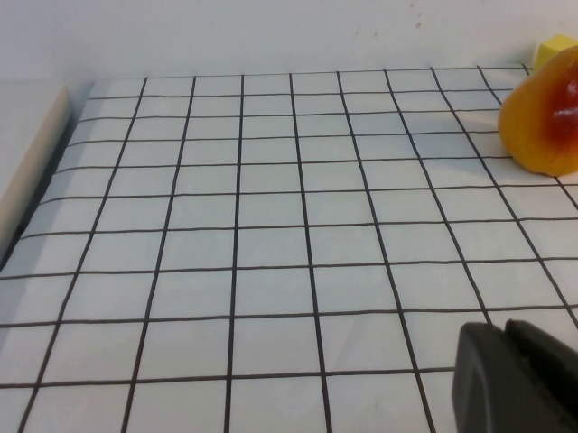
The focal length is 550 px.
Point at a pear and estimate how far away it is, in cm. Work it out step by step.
Pixel: (547, 121)
Opposite edges: (538, 68), (538, 172)
Span in the image = 172 - 68 = 104 px
Real span ~ 7.9 cm
Distance = focal length * real span / span in the image = 550 * 7.9 / 104 = 41.8 cm
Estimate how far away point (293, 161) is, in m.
0.46
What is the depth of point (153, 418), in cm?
27.5
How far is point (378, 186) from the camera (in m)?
0.43
